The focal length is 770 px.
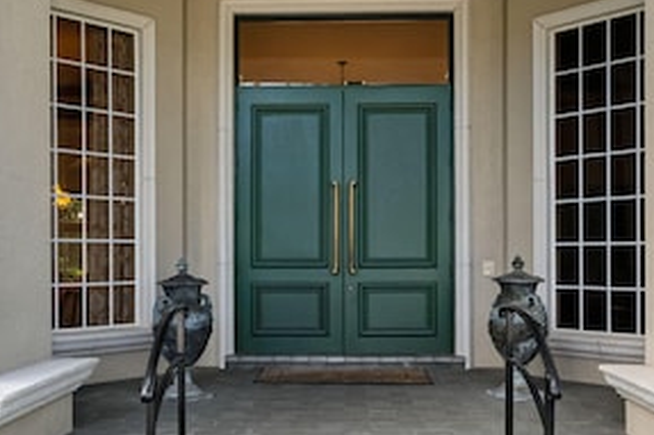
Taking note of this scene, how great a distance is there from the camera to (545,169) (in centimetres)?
642

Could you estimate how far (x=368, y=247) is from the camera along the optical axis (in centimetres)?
677

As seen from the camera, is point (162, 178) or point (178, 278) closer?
point (178, 278)

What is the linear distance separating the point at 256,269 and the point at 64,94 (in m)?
2.11

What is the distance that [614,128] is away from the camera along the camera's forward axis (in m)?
6.05

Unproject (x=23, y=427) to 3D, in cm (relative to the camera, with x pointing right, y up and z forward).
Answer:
(-146, -101, 361)

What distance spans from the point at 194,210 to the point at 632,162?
11.5 ft

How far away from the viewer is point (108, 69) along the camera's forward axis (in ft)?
20.7

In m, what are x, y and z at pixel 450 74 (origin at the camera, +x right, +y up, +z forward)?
(1.07, 1.23, 6.91)

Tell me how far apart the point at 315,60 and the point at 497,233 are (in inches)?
87.7

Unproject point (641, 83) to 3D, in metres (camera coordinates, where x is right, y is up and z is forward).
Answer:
(2.32, 0.97, 5.89)

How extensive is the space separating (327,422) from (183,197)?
112 inches

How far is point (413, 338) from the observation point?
6.73 meters

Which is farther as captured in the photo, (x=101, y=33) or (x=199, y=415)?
(x=101, y=33)

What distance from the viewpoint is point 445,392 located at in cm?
538

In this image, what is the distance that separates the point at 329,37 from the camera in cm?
707

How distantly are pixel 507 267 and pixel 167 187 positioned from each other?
294cm

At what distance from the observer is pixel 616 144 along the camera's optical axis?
6029 mm

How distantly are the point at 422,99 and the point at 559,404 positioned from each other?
9.79 ft

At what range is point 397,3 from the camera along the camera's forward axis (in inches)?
266

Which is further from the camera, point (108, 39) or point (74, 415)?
point (108, 39)
